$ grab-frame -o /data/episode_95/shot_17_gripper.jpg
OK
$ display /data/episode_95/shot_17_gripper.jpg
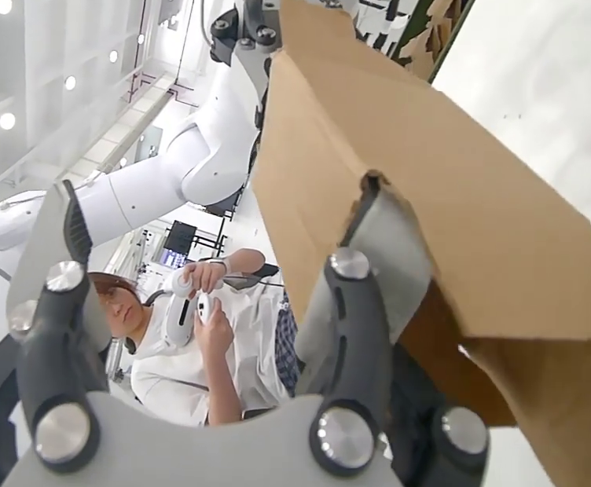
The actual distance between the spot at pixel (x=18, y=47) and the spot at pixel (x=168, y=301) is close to 5.07 m.
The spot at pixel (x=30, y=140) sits 4.71 m from the camera.
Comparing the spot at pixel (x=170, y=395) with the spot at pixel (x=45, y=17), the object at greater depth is the spot at pixel (x=45, y=17).
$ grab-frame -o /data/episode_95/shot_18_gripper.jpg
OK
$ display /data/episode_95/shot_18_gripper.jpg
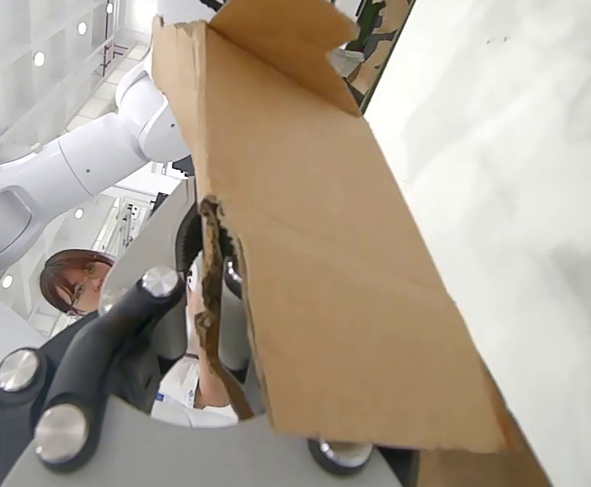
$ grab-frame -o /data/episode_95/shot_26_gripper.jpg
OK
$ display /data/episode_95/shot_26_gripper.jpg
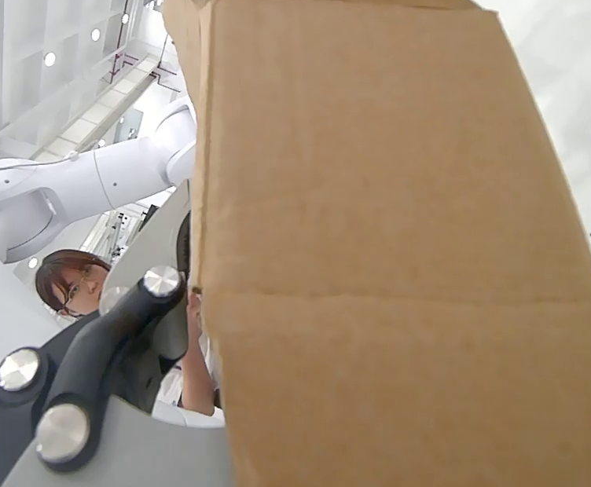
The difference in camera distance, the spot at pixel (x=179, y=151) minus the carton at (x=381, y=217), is 0.37 m.
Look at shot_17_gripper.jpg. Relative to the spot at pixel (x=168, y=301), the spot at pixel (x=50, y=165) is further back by 4.09 m.
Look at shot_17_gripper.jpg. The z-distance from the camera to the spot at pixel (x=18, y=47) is 3.89 m.
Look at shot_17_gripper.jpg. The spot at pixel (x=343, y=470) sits 0.06 m from the camera.
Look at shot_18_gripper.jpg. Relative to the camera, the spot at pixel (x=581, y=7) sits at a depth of 0.28 m.
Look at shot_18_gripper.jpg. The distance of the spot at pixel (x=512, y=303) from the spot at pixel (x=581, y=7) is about 0.23 m.
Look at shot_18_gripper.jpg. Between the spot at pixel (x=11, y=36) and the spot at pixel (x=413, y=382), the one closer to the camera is the spot at pixel (x=413, y=382).
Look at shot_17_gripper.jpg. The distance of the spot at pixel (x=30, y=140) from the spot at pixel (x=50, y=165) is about 0.53 m.
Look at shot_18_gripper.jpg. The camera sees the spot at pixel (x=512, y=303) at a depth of 0.33 m.
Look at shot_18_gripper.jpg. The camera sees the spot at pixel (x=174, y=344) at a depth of 0.08 m.
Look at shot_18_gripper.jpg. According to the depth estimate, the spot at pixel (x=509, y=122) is 0.34 m from the camera.
